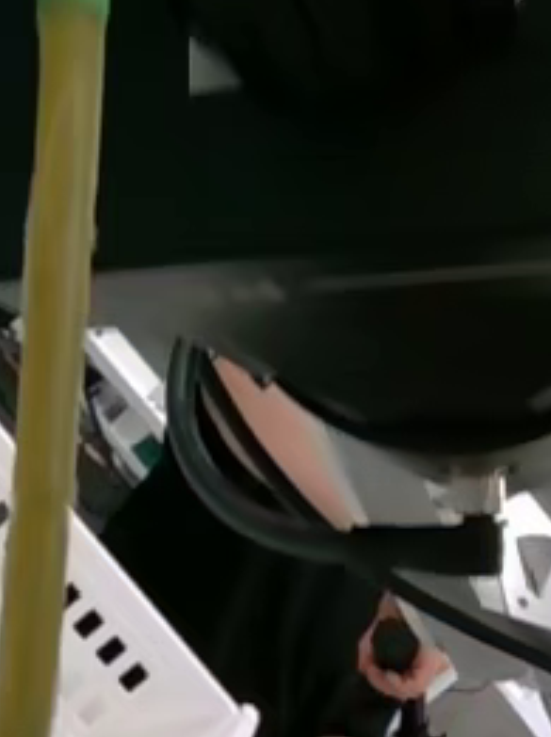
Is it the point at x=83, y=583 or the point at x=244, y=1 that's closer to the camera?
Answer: The point at x=244, y=1
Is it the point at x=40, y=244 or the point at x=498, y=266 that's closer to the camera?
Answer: The point at x=40, y=244
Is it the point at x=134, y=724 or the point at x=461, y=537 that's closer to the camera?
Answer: The point at x=461, y=537
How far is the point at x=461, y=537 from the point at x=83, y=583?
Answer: 63.3 cm
